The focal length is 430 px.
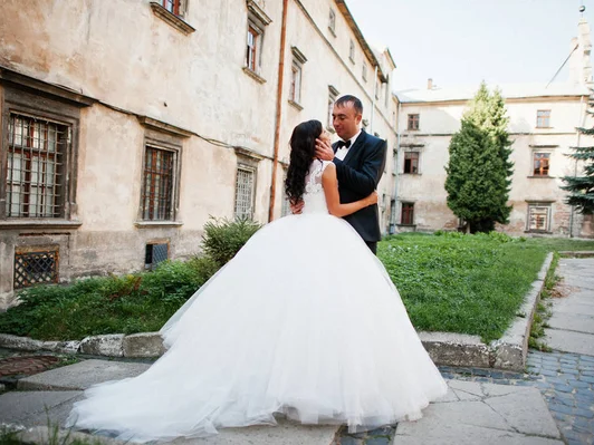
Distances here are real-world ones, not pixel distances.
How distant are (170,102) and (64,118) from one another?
2604 mm

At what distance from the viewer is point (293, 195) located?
3.04 meters

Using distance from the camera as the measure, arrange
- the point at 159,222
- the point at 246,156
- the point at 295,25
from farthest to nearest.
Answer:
the point at 295,25
the point at 246,156
the point at 159,222

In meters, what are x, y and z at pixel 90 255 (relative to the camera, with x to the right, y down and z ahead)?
(-3.46, 0.56, 7.09)

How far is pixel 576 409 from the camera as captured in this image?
282 centimetres

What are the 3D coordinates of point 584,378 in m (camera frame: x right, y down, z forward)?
(2.29, 1.25, 3.45)

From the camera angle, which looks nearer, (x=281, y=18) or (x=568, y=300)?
(x=568, y=300)

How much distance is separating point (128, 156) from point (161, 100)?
1.44 metres

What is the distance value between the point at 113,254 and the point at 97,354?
380 centimetres

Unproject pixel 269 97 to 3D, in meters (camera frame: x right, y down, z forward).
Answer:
(-0.84, -3.82, 13.02)

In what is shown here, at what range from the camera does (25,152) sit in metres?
6.12

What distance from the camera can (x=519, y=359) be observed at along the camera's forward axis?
3.63 m

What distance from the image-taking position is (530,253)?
11.9m

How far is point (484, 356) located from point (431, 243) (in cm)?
1088

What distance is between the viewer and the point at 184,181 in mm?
9480

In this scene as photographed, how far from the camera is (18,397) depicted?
280cm

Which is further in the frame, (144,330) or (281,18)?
(281,18)

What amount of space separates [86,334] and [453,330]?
3.66 meters

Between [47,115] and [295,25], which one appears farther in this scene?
[295,25]

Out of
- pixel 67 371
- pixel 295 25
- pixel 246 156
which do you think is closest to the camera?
pixel 67 371

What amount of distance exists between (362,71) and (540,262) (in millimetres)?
16096

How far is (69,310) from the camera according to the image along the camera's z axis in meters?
4.88

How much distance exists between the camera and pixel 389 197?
105 ft
